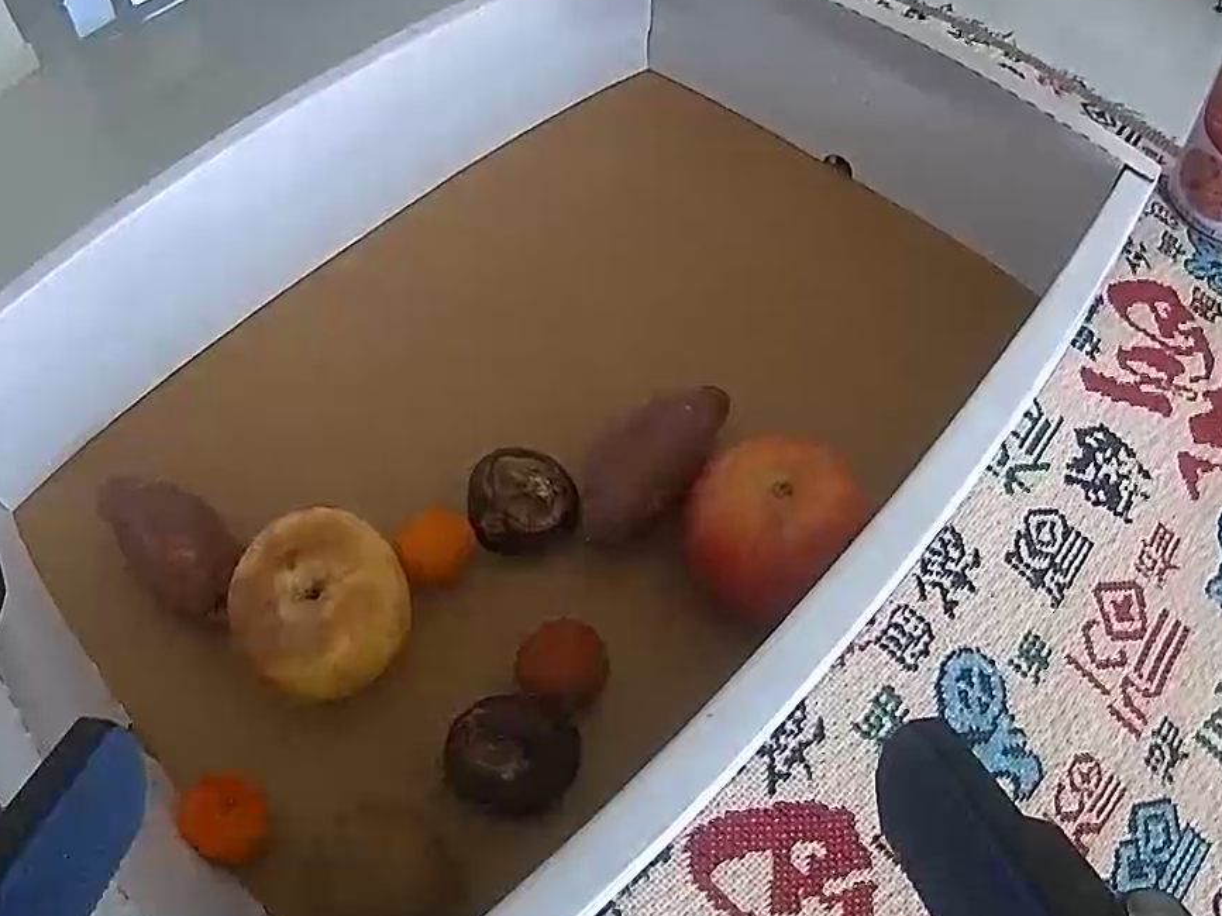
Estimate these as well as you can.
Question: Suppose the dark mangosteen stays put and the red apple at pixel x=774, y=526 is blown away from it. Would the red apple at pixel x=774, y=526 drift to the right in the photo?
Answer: yes

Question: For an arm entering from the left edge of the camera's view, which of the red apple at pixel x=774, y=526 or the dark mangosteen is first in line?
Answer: the dark mangosteen

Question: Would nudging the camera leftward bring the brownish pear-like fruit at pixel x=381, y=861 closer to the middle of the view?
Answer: yes

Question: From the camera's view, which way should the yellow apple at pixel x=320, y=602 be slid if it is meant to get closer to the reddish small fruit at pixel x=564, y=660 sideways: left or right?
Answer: right

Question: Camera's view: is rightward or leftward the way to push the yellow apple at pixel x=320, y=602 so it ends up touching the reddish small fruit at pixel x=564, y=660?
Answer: rightward

